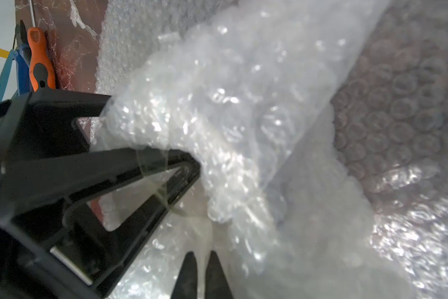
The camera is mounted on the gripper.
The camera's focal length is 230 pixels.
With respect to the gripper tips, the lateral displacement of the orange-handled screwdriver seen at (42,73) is 9.1 inches left.
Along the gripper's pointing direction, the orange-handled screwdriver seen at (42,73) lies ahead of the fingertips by 10.6 inches.
